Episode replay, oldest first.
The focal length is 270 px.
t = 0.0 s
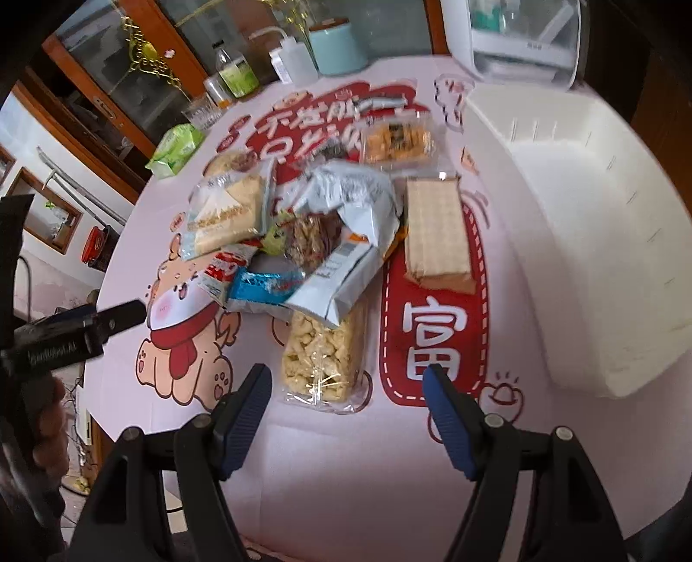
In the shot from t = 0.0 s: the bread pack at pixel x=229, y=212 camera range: 29.7 centimetres
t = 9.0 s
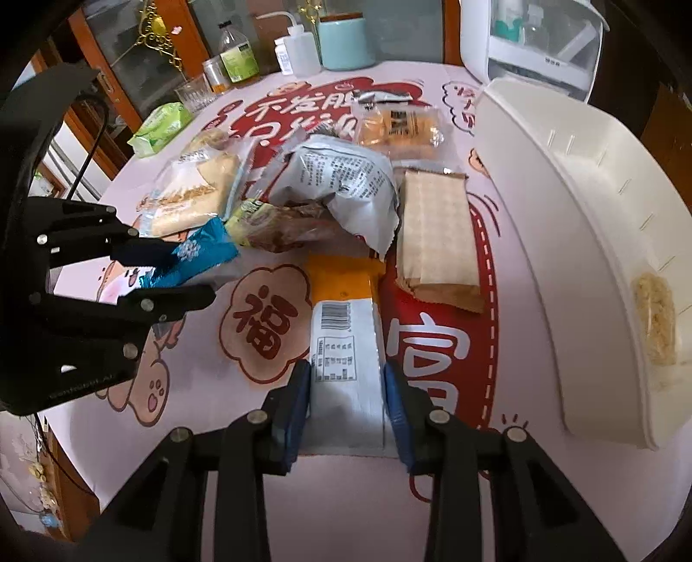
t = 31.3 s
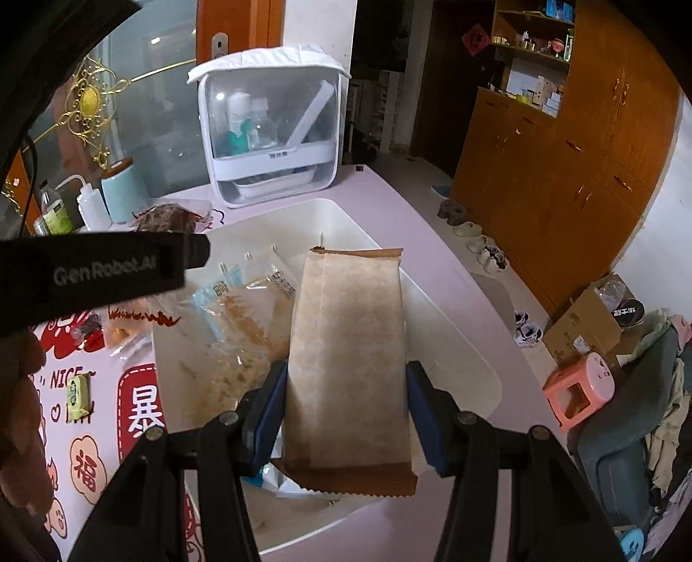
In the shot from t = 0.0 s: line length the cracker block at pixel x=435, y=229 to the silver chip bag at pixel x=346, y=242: 8.2 centimetres
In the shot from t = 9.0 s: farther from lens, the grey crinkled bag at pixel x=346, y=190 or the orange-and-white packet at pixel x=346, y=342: the grey crinkled bag
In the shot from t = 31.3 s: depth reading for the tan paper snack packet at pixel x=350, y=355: 11.6 centimetres
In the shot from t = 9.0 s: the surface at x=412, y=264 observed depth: 17.1 centimetres
